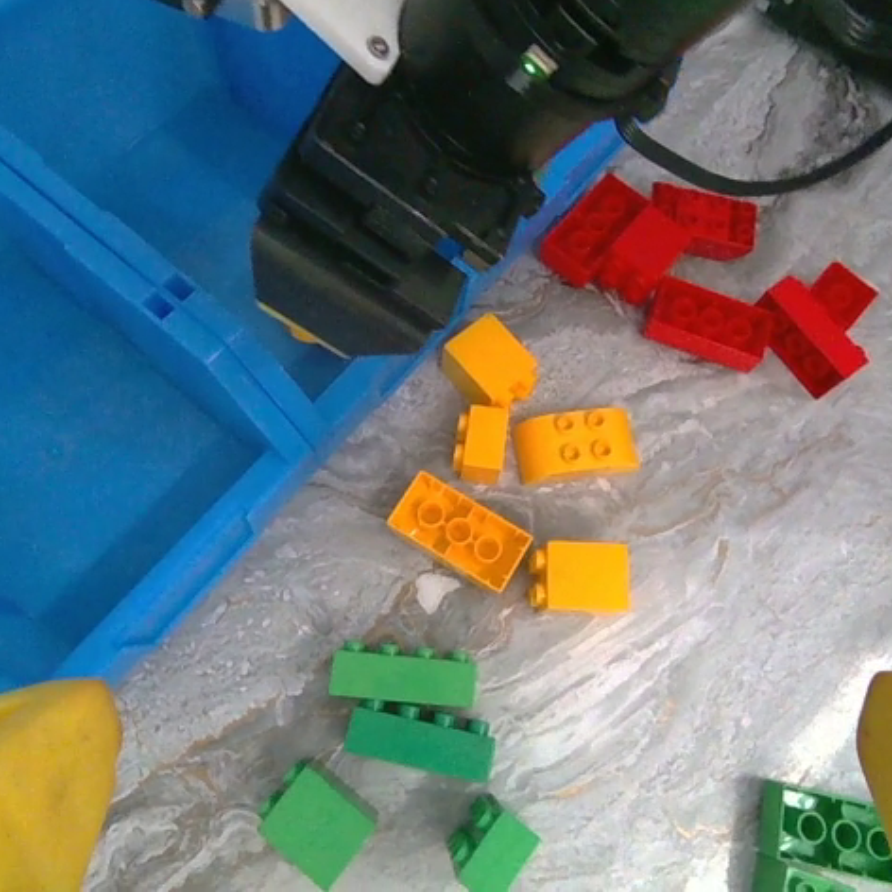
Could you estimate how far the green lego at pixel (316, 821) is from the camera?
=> 30.3 cm
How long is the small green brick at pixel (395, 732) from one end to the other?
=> 6.3 cm
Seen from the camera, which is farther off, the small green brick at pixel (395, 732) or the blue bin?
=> the blue bin
